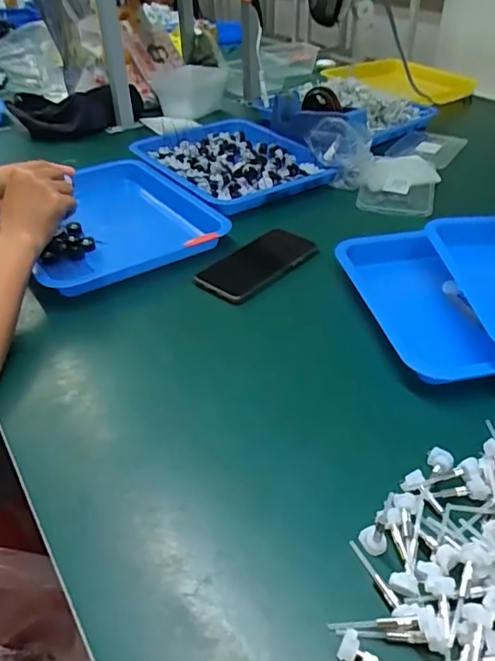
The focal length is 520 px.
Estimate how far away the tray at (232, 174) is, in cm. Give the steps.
Edge pixels: (130, 147), (333, 177)
True size parallel to the image plane ≈ 36.3 cm
Size in the image = sqrt((333 - 130)^2 + (177 - 147)^2) = 205 px
Distance = focal length * true size / size in the image = 520 * 36.3 / 205 = 92.1 cm
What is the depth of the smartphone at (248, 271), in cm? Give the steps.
Edge pixels: (211, 293), (306, 238)
True size parallel to the image plane ≈ 14.2 cm
Size in the image = sqrt((306 - 211)^2 + (293 - 238)^2) = 110 px
Distance = focal length * true size / size in the image = 520 * 14.2 / 110 = 67.1 cm
